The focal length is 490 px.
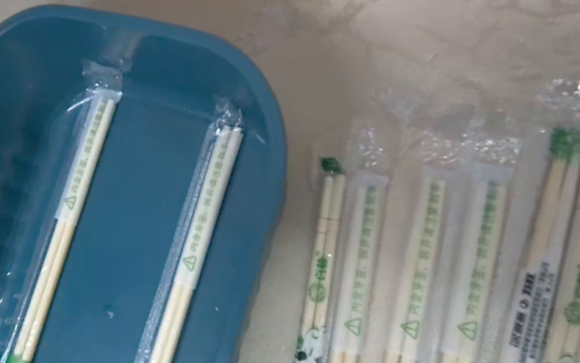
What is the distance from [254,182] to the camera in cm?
24.4

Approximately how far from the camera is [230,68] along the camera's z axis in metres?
0.19

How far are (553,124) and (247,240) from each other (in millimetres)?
133

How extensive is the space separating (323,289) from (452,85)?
0.327 feet

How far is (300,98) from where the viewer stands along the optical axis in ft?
0.81

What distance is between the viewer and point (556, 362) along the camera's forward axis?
20.9 cm

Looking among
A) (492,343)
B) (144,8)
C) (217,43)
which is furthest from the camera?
(144,8)

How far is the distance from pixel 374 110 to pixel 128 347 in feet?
0.53

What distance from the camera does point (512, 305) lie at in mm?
216

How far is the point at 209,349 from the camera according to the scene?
23.3 centimetres

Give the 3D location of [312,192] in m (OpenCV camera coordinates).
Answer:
(0.008, 0.005, 0.239)

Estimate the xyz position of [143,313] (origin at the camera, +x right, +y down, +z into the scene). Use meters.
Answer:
(-0.075, 0.063, 0.242)

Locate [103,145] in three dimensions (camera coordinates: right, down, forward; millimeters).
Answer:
(-104, -19, 259)

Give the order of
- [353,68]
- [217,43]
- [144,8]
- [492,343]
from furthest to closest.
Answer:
1. [144,8]
2. [353,68]
3. [492,343]
4. [217,43]

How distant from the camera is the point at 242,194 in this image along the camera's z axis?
0.800ft

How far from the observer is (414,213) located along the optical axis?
0.23 meters

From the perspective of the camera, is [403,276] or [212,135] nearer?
[403,276]

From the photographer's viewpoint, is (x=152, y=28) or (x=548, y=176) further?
(x=548, y=176)

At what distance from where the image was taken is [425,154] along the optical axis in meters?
0.23

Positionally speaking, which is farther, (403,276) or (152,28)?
(403,276)

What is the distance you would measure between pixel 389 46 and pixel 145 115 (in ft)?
0.41

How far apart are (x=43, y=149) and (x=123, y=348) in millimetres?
112
